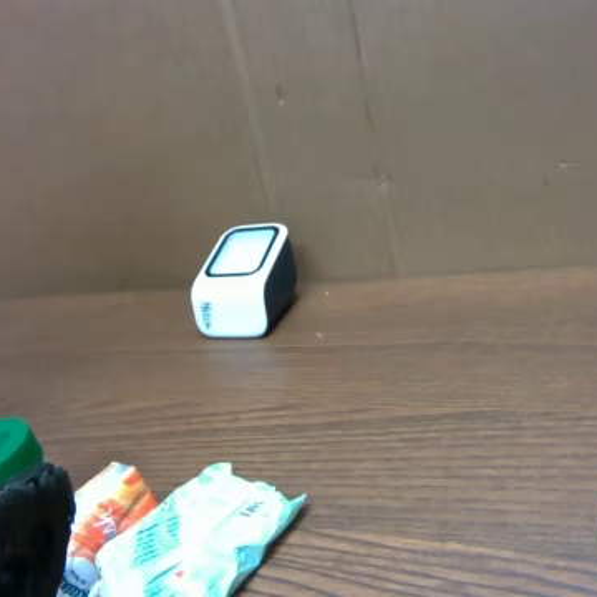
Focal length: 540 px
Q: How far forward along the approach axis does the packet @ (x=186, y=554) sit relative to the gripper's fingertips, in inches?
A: It's 5.4 in.
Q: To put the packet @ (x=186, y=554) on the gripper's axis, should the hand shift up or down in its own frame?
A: You'd move down.
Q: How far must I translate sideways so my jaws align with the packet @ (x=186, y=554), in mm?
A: 92 mm left, roughly.
